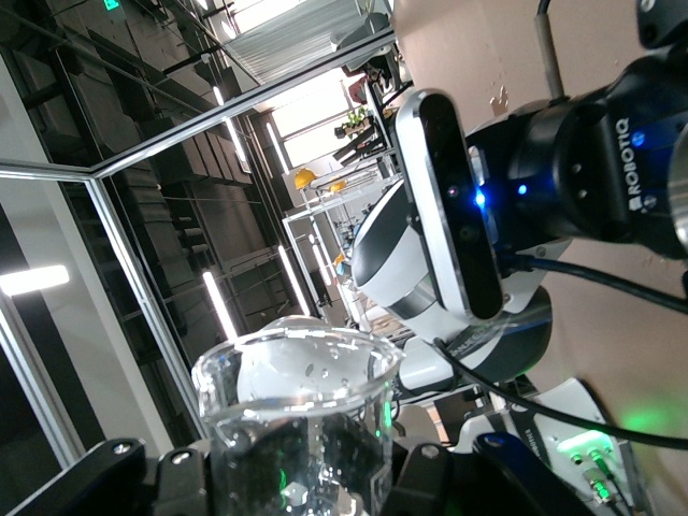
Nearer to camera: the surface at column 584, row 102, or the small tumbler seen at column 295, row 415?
the small tumbler seen at column 295, row 415
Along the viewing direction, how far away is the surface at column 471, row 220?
17.0 cm
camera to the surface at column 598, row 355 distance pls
65.3 cm
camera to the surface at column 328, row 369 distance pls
12.3 cm
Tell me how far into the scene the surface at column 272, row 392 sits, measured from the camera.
11.4 cm
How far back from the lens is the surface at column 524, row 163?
17.9 cm
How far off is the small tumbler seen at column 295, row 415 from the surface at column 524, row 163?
14.3 cm
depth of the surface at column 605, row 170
16.1 cm
